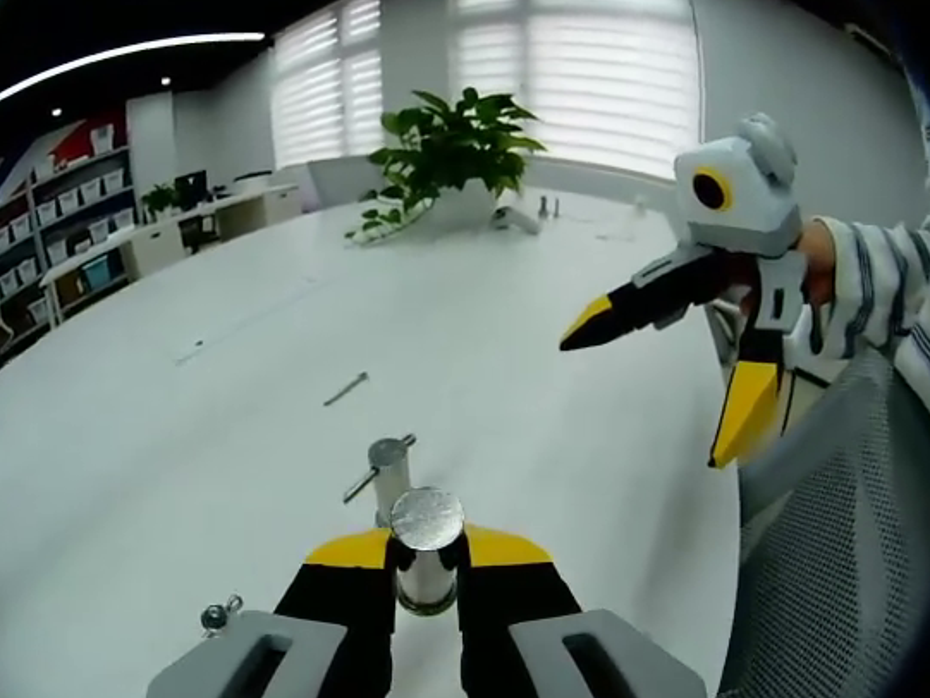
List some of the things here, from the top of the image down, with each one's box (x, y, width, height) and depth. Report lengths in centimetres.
green potted plant: [346, 88, 199, 154]; 71.6 cm
small metal bolt: [199, 593, 45, 45]; 9.9 cm

